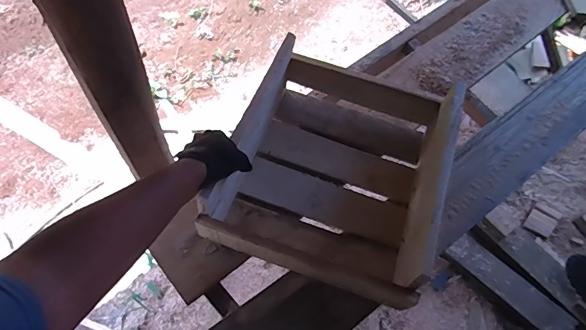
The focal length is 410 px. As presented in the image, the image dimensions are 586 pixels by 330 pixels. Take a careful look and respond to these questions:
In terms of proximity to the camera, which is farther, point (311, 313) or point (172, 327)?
point (172, 327)

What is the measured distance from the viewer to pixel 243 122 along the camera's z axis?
71.7 cm

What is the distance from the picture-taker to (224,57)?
268.4cm

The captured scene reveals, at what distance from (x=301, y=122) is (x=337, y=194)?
19.5 centimetres

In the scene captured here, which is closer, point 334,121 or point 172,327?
point 334,121

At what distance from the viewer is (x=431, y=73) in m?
1.05

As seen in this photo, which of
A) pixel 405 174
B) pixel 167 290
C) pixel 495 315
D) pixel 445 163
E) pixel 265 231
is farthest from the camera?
pixel 167 290

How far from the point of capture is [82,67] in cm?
54.1

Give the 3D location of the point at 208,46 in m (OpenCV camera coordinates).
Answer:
(-0.552, -0.768, 2.644)

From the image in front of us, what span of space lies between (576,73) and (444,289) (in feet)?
2.74

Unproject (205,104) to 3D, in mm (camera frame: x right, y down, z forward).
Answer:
(-551, -378, 2548)

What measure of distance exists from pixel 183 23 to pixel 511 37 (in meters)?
2.11

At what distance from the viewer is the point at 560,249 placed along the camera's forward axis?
5.208ft

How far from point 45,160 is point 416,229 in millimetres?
2059

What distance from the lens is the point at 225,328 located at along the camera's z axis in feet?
2.37

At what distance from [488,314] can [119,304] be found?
4.663ft

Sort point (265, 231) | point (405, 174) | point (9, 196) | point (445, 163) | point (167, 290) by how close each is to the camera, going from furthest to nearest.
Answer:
point (9, 196)
point (167, 290)
point (405, 174)
point (265, 231)
point (445, 163)

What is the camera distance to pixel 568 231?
1.62 metres

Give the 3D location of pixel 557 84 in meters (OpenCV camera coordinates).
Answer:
(0.703, -0.215, 1.081)

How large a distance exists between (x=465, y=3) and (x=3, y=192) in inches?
87.66

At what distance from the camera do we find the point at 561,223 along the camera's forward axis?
64.15 inches

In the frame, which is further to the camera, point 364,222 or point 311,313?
point 364,222

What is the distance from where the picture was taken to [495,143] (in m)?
0.98
